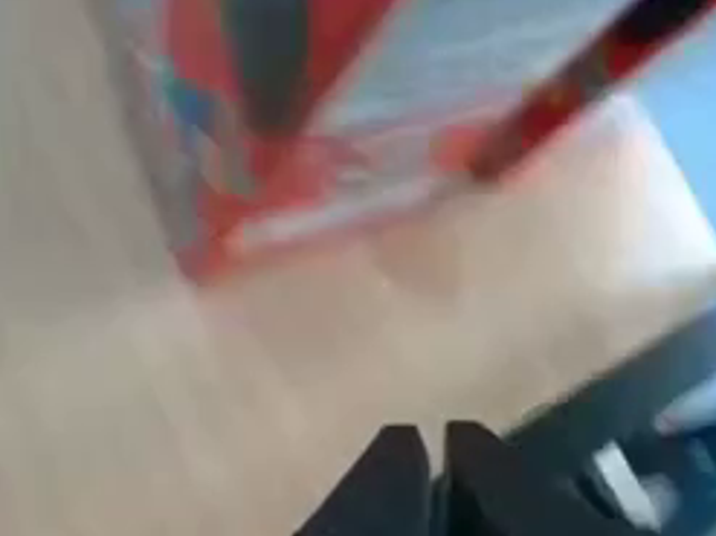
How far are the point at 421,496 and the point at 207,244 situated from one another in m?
0.081

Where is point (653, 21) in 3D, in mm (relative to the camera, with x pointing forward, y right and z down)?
(140, 43, -36)

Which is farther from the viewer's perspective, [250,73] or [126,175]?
[126,175]

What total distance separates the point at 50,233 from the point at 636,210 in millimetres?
123

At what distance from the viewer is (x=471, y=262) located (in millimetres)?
188

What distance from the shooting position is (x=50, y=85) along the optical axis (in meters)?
0.169

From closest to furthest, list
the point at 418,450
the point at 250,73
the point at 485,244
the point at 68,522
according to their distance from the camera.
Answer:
the point at 418,450 → the point at 250,73 → the point at 68,522 → the point at 485,244

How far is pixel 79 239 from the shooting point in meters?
0.162

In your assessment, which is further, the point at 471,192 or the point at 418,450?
the point at 471,192

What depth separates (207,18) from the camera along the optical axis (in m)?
0.121

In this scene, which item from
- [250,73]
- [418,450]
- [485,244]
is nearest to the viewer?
[418,450]

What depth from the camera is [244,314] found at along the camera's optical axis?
168mm

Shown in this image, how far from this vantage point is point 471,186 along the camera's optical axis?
0.194 meters

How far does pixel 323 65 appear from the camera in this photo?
0.100 m

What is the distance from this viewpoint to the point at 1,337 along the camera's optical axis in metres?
0.153

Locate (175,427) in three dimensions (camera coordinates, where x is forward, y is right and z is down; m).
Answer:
(0.158, -0.031, 0.027)

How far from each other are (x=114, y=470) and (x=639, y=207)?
0.410 ft

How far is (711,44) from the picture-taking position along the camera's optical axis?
0.155 meters

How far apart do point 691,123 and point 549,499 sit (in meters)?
1.658

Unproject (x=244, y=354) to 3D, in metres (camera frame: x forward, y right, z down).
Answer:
(0.166, -0.020, 0.015)

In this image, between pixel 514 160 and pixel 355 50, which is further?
pixel 514 160

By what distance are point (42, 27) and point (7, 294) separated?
0.051 meters

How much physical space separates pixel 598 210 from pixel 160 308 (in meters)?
0.097
